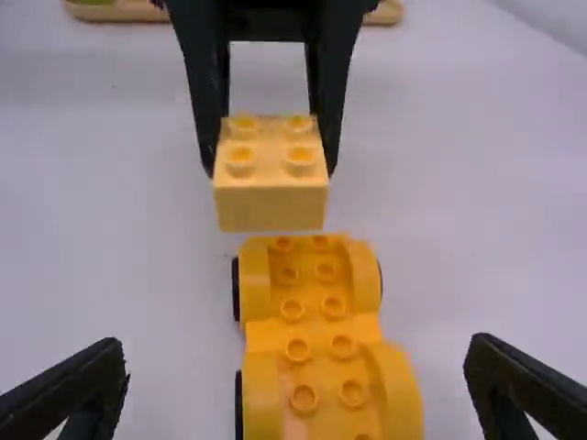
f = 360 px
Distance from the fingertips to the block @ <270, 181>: 4.8 centimeters.
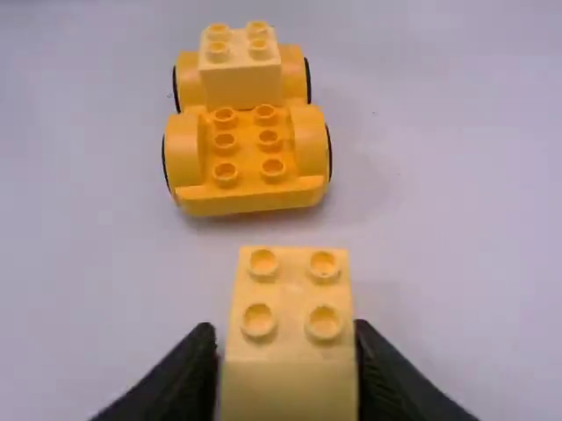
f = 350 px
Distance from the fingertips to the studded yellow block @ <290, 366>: 1.5 centimeters.
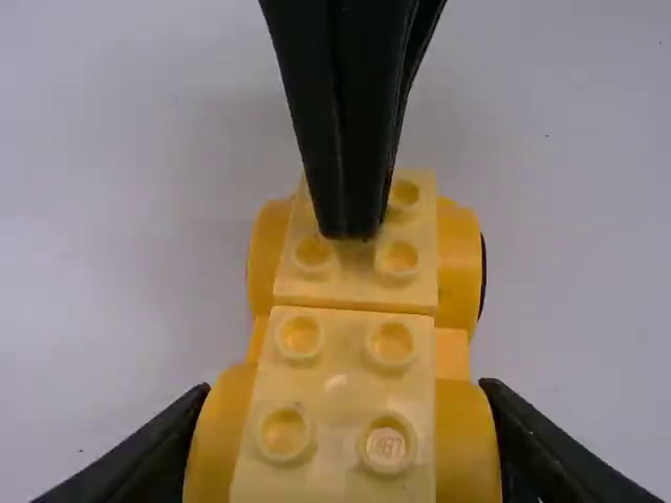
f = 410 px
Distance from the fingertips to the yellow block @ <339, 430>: 3.1 centimeters.
